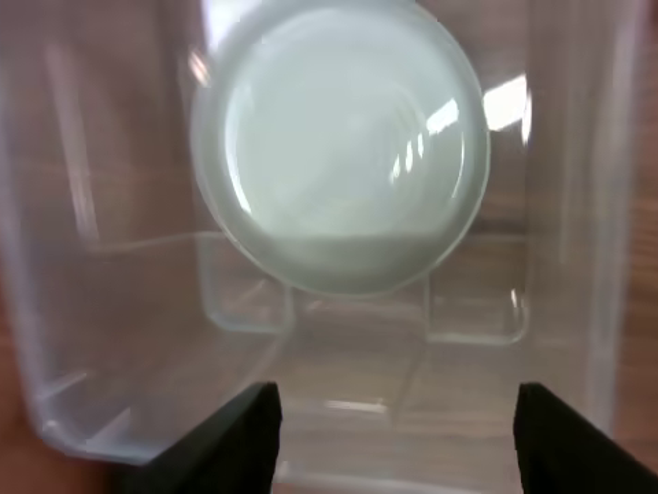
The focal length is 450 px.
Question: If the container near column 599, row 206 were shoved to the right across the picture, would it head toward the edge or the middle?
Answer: the edge

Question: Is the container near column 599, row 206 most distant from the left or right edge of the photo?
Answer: left

